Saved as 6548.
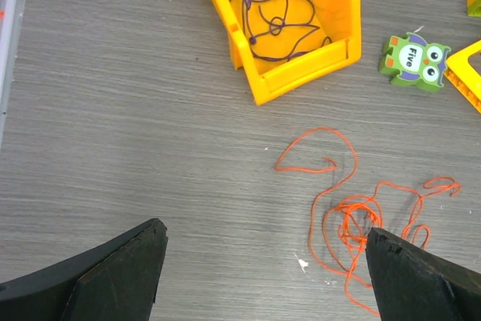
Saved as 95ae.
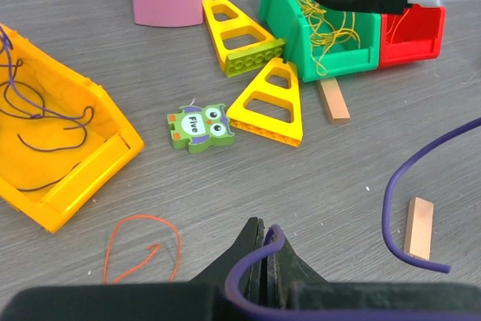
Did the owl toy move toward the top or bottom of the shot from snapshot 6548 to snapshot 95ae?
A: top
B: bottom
B
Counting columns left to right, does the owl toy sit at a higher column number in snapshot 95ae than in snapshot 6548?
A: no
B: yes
A
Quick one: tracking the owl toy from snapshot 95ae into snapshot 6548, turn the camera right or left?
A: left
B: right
B
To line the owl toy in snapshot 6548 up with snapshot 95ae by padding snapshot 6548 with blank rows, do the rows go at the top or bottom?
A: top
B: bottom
A
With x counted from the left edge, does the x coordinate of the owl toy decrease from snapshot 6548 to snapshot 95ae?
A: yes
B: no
A
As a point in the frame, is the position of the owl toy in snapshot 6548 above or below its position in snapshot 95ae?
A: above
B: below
A
